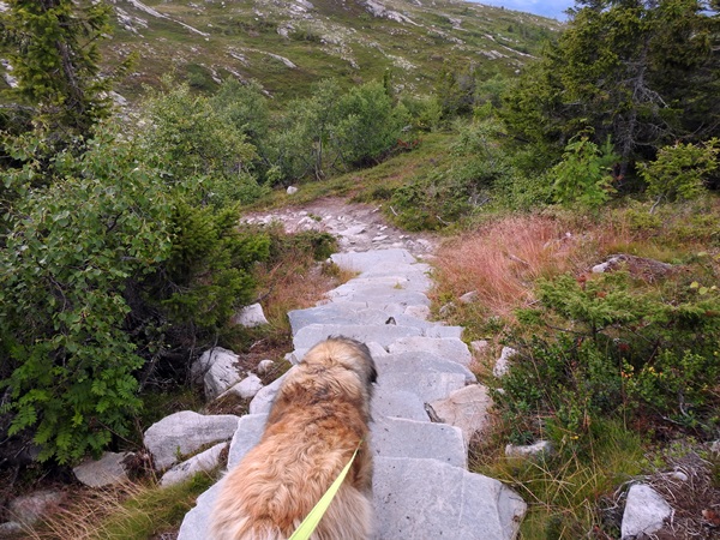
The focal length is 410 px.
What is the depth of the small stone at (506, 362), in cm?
385.4
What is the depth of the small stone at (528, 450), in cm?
272.1
